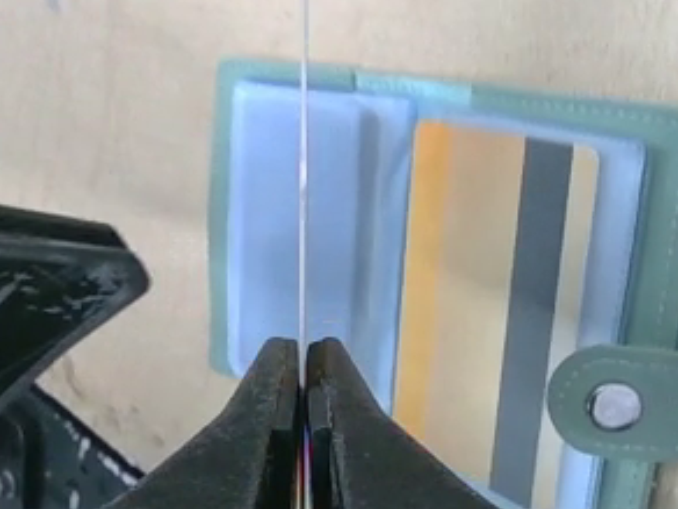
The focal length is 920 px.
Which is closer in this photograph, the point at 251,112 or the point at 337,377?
the point at 337,377

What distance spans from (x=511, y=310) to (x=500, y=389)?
0.020 meters

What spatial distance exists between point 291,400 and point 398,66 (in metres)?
0.144

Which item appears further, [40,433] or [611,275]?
[40,433]

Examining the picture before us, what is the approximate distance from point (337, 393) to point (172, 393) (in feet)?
0.783

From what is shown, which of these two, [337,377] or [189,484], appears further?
[337,377]

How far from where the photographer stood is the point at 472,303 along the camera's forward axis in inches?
8.73

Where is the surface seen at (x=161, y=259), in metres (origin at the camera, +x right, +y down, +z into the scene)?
(-0.066, 0.002, 0.337)

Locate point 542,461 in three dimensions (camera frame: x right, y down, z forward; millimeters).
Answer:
(46, 47, 211)

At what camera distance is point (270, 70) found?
10.95 inches

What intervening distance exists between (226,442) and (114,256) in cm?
14.7

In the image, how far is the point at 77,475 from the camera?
402 millimetres

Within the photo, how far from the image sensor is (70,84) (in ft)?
1.223

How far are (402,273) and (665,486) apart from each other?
80 millimetres

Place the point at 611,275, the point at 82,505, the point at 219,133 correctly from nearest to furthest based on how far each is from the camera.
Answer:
the point at 611,275 < the point at 219,133 < the point at 82,505

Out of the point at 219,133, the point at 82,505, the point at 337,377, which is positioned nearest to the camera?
the point at 337,377

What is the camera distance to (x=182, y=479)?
0.088 metres

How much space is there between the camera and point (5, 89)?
420 mm

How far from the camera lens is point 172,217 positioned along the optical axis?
0.328 m

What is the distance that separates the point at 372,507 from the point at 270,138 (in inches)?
7.86

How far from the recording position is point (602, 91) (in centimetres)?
20.0

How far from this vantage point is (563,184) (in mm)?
197

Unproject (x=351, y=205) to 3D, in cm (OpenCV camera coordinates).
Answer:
(0.3, -1.3, 24.9)
